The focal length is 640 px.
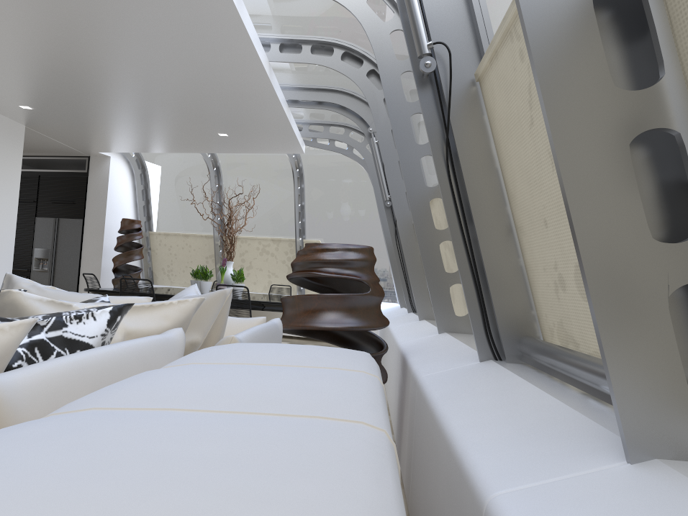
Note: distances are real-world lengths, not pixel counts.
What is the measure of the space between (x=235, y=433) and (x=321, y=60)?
18.5 feet

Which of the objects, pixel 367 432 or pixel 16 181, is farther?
pixel 16 181

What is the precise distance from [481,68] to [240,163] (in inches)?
352

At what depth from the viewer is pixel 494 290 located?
265cm

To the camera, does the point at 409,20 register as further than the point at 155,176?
No

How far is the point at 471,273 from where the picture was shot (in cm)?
274

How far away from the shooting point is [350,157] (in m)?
10.1

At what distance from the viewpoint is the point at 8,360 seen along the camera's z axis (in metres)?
1.02

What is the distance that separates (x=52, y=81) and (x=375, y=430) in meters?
6.91

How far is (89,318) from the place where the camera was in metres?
1.37

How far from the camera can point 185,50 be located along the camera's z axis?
541 centimetres

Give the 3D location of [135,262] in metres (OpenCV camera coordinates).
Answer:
(-3.85, 0.08, 11.75)

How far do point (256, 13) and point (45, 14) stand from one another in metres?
1.65

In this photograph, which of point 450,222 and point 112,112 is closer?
point 450,222

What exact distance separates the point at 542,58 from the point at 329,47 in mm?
5076

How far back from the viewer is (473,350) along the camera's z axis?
3.13m

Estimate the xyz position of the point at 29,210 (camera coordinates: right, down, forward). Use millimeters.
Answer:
(-5620, -848, 11308)

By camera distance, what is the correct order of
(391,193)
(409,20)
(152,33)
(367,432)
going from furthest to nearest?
(391,193) > (152,33) > (409,20) > (367,432)

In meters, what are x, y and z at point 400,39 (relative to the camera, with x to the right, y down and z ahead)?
(0.43, -1.66, 4.85)

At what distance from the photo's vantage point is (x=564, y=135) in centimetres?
121

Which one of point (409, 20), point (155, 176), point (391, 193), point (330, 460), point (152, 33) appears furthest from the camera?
point (155, 176)

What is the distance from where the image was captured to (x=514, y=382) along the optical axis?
84.6 inches

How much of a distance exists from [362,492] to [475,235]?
2.31 meters
